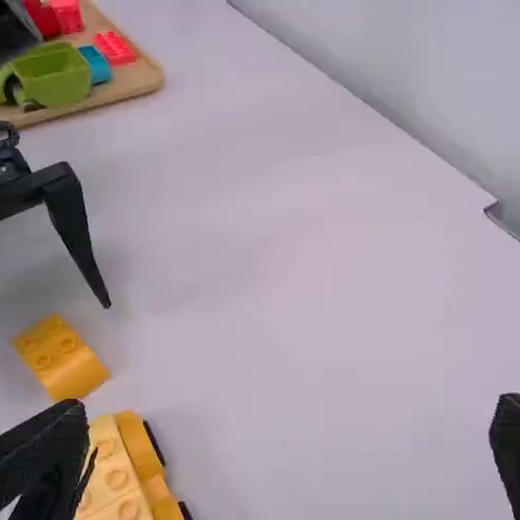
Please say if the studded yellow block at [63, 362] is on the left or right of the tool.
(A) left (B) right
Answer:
(A) left
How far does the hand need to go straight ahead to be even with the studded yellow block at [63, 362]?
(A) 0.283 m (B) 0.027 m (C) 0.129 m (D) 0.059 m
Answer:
(C) 0.129 m
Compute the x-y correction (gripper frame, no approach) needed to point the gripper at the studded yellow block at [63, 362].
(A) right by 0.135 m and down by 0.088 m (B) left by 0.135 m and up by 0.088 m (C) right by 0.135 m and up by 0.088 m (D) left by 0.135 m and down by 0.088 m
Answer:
(D) left by 0.135 m and down by 0.088 m
